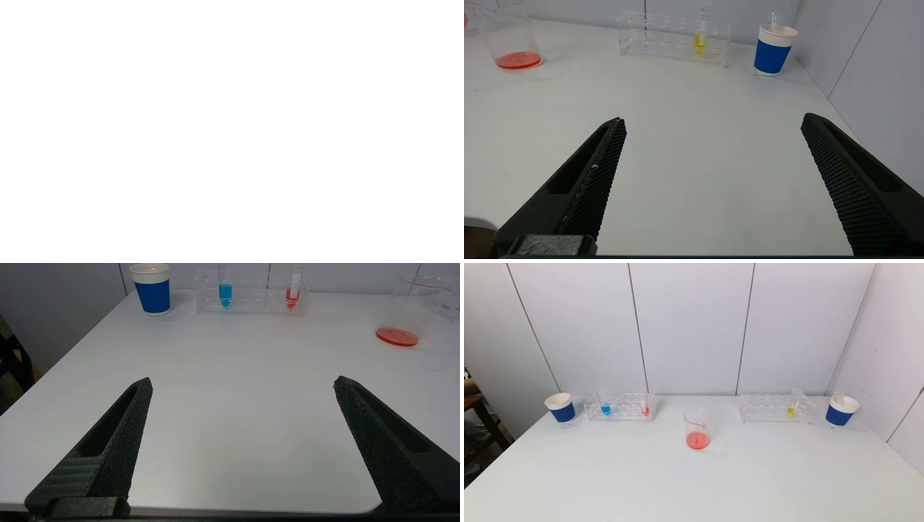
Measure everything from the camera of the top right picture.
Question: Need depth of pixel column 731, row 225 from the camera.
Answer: Seen from the camera, pixel column 731, row 225 lies at a depth of 9 inches.

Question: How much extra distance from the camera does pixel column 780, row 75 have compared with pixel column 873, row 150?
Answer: Relative to pixel column 873, row 150, pixel column 780, row 75 is further back by 7 inches.

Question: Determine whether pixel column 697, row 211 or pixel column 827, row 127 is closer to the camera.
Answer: Of pixel column 827, row 127 and pixel column 697, row 211, the one nearer the lens is pixel column 827, row 127.

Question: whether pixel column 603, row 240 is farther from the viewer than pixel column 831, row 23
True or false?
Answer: False

